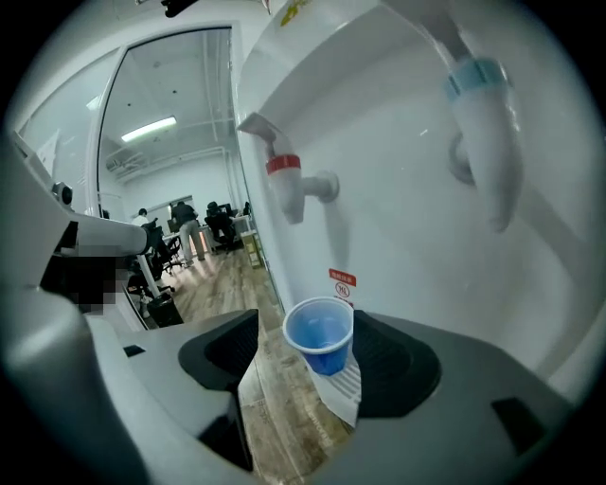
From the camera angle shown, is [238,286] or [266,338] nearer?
[266,338]

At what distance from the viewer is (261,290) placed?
125.8cm

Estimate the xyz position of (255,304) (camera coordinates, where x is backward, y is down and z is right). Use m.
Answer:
(-1.055, 0.508, -0.383)

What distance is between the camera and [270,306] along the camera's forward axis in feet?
3.256

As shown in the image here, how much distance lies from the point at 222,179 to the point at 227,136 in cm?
125.8

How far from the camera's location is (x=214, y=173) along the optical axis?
3.491 metres

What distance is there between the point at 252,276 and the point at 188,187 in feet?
12.022

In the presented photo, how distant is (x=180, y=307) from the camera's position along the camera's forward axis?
1.168 metres

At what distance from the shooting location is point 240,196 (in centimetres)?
386.7

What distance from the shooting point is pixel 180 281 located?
1875 millimetres

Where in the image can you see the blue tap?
[483,132]

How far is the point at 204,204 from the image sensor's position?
3550 millimetres

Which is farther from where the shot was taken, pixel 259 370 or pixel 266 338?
pixel 266 338

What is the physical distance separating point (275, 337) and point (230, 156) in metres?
4.480

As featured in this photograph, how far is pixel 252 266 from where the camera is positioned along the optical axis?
1.825m

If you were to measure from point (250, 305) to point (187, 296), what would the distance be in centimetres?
106.9

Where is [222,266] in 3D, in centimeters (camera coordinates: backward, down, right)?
(-225.1, 44.4, -139.7)

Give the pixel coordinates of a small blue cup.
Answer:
(320,334)

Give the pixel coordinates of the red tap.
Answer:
[290, 185]

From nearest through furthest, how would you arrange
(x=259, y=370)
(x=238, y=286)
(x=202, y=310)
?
1. (x=259, y=370)
2. (x=202, y=310)
3. (x=238, y=286)
